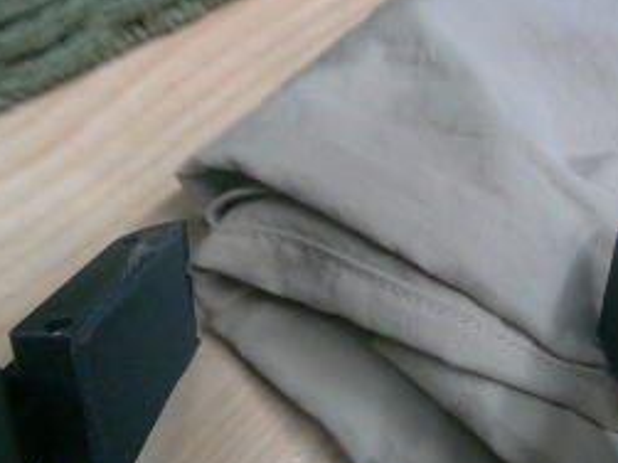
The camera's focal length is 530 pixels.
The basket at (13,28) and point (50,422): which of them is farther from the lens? I'd go with the basket at (13,28).
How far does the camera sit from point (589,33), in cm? That's 12.4 centimeters.
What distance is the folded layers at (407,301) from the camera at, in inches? Approximately 3.3 inches.
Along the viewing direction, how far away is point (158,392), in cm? Close to 8.2 centimeters.
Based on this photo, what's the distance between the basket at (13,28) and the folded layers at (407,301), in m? Close to 0.095 meters.
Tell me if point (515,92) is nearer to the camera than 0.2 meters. yes
